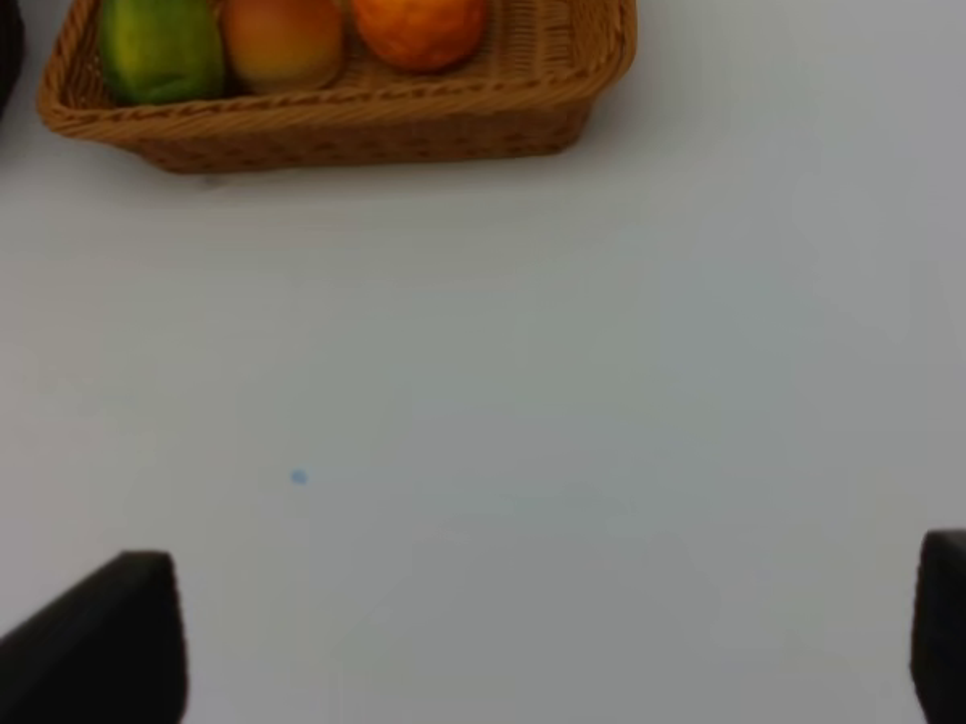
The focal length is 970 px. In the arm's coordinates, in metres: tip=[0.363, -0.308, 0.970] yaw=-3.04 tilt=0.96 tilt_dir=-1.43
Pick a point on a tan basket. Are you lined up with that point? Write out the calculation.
Tan basket: at (356, 131)
Going straight down, the gripper lands: below the picture
Error right in the picture ~ -0.093 m
Error up in the picture ~ 0.312 m
Picture right, in the arm's axes = (cos(yaw), sin(yaw)) = (cos(-3.04), sin(-3.04)) = (-0.995, -0.101)
Picture up, in the arm's axes = (-sin(yaw), cos(yaw)) = (0.101, -0.995)
Move = error right * picture right + error up * picture up = -0.093 * (-0.995, -0.101) + 0.312 * (0.101, -0.995) = (0.124, -0.301) m
Target = tip + move = (0.363, -0.308) + (0.124, -0.301) = (0.487, -0.609) m
Length of the move = sqrt(0.124**2 + (-0.301)**2) = 0.326 m
Lined up (within 0.02 m)? 0.326 >= 0.02, so no
